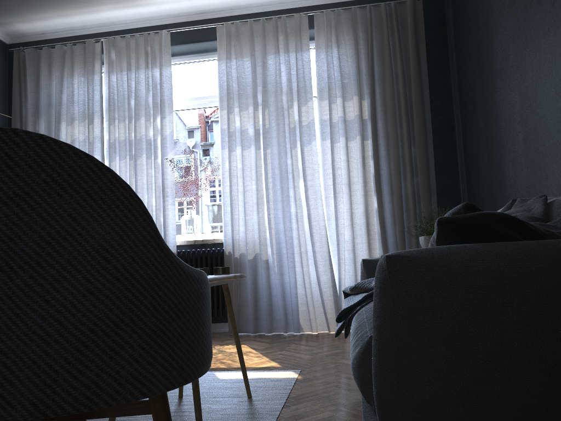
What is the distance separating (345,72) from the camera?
4.17 m

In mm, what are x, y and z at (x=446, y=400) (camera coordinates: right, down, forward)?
(282, 309, 823)

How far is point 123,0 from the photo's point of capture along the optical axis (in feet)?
14.3

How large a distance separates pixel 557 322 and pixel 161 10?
4.59 meters

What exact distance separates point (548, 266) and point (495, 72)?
2564mm

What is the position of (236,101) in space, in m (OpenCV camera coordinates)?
(-0.39, -1.05, 4.35)

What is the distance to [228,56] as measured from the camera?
4.35m

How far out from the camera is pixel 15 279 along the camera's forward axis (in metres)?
0.76

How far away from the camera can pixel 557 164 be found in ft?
7.24

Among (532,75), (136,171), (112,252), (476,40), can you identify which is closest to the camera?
(112,252)

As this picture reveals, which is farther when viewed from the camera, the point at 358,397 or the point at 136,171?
the point at 136,171

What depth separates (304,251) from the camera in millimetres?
4056

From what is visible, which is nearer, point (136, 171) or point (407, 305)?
point (407, 305)

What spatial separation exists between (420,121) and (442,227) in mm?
3245

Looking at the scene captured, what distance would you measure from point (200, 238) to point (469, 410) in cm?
387

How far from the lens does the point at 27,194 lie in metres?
0.76

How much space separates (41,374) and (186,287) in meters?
0.29

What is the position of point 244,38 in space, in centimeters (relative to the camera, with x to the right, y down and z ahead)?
(-32, -163, 439)

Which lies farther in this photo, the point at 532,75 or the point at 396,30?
the point at 396,30

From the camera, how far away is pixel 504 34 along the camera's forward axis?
110 inches

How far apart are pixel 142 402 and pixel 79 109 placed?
4.18m

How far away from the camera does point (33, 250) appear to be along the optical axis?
0.77 m

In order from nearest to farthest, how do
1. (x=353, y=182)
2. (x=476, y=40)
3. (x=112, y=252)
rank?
(x=112, y=252), (x=476, y=40), (x=353, y=182)
